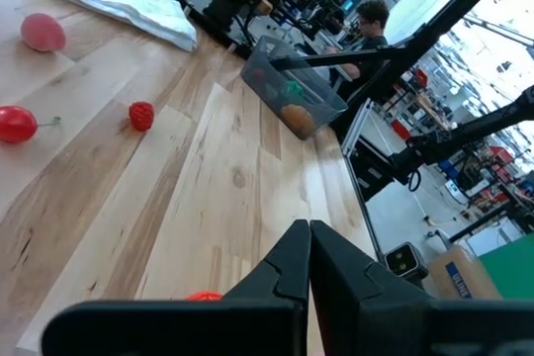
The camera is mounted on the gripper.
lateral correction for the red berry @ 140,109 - Left.
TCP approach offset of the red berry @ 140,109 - 21.3 cm.
